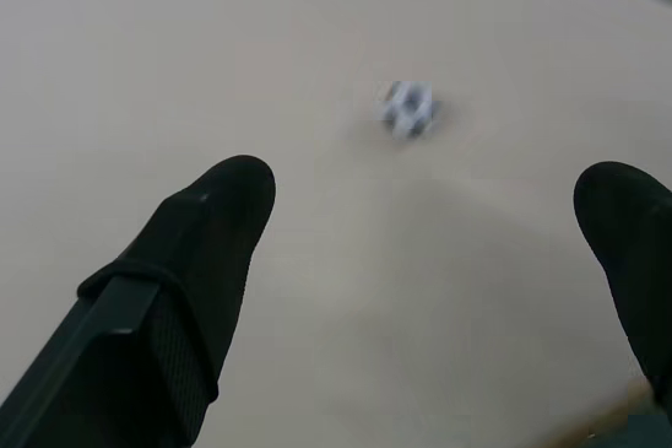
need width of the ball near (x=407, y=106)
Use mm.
21 millimetres
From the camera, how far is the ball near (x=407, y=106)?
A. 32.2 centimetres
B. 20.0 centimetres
B. 20.0 centimetres
